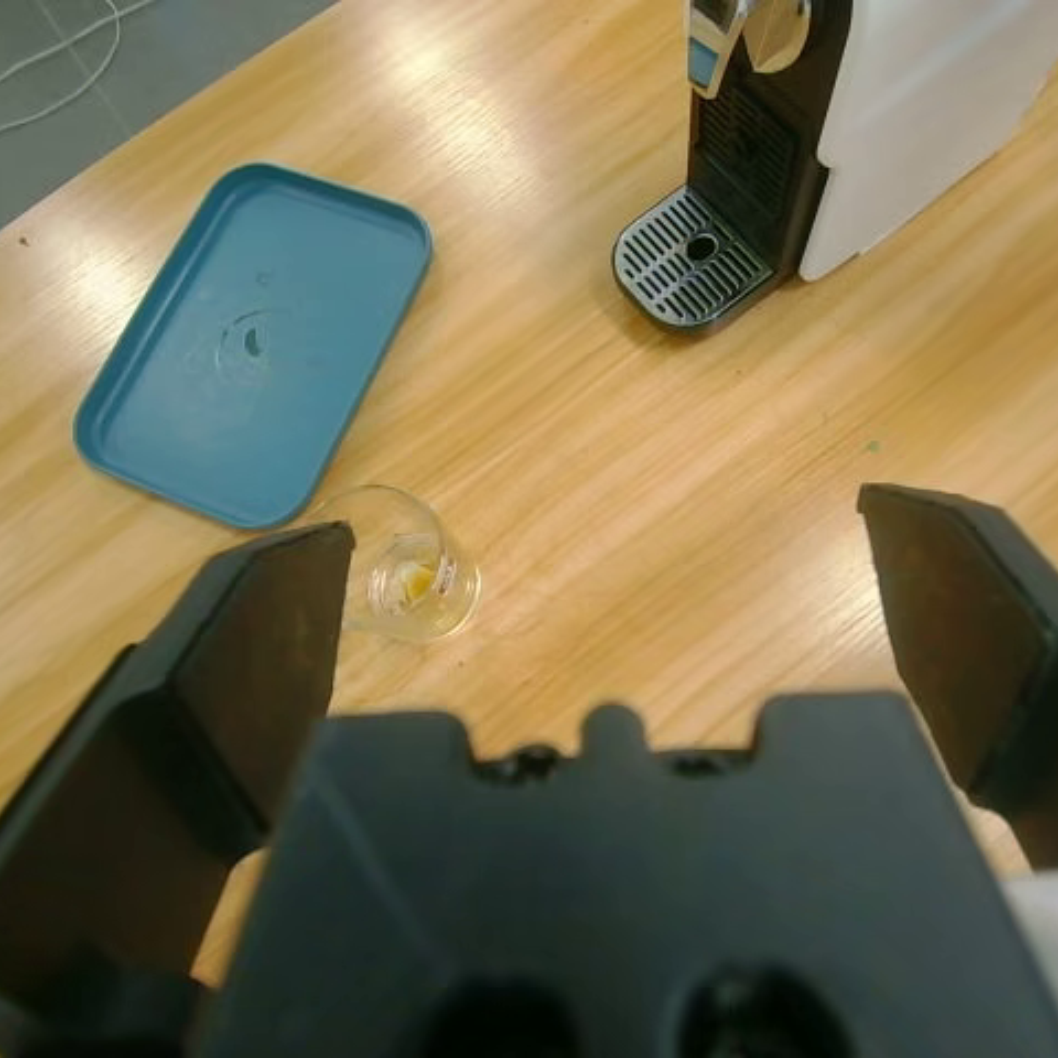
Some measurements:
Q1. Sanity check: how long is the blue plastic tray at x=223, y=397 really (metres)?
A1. 0.239 metres, roughly.

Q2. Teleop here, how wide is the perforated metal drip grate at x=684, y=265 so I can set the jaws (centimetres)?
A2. Something like 8.3 centimetres.

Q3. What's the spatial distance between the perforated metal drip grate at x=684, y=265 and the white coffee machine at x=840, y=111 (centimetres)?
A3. 13.0 centimetres or so.

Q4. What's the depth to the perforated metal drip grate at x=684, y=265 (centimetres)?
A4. It's roughly 40.0 centimetres from the lens.

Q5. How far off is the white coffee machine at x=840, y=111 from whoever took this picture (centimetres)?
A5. Roughly 28.2 centimetres.

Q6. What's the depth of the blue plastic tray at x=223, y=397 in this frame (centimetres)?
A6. It's roughly 42.6 centimetres from the lens.

